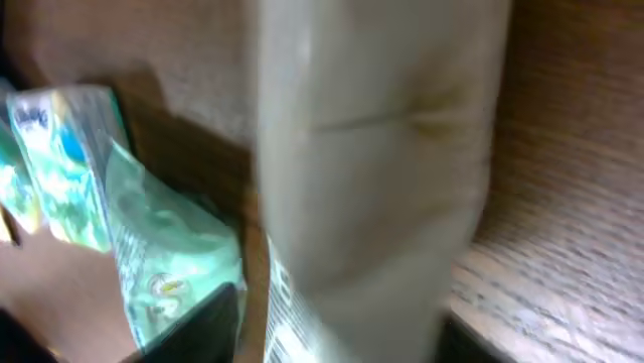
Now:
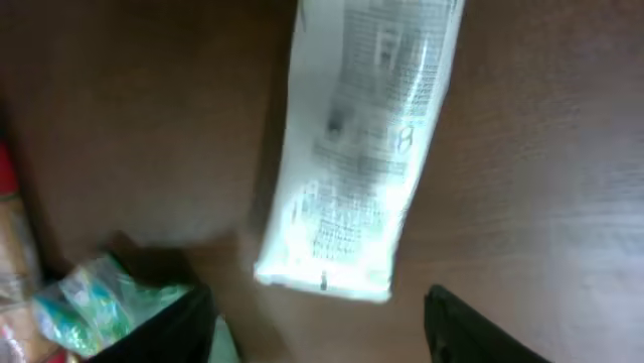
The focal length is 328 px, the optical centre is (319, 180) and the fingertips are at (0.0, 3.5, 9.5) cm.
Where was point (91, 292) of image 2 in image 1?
[55, 136]
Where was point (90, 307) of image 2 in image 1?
[44, 155]
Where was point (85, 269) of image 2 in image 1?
[59, 94]
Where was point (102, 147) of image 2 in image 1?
out of view
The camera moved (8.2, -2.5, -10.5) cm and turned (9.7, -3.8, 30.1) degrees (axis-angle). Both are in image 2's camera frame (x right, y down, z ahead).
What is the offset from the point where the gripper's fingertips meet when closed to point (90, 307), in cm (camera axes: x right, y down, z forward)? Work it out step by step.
In image 1: (44, 155)
Lens distortion: small
With the camera's turn undone = (44, 155) rotated by (-9.7, 3.8, -30.1) degrees = (107, 342)
Shift in y = 342 - 307 = 35 px
Pixels from centre = 342 - 180 = 162 px
Depth = (focal length * move down - pixels from centre * move ahead) / shift = (328 * (-2.5) - 162 * (-10.5)) / 35 = (-820 - (-1701)) / 35 = 881 / 35 = 25.2 cm
Right of the camera ~ -17.9 cm
Down from the camera ~ 9.8 cm
Offset = (right, down, depth) - fingertips = (-17.9, 9.8, 25.2) - (0.0, 3.5, 9.5) = (-17.9, 6.3, 15.7) cm
If I closed now, would that point be between the fingertips? no
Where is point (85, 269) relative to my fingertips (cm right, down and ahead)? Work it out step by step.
In image 1: (59, 94)
Lens distortion: small, but the parallax is too slight for a reliable depth
Depth by eye ~ 24.9 cm
Right of the camera ~ -18.0 cm
Down from the camera ~ 6.9 cm
Offset = (right, down, depth) - fingertips = (-18.0, 6.9, 24.9) - (0.0, 3.5, 9.5) = (-18.0, 3.4, 15.4) cm
If I closed now, would that point be between the fingertips? no
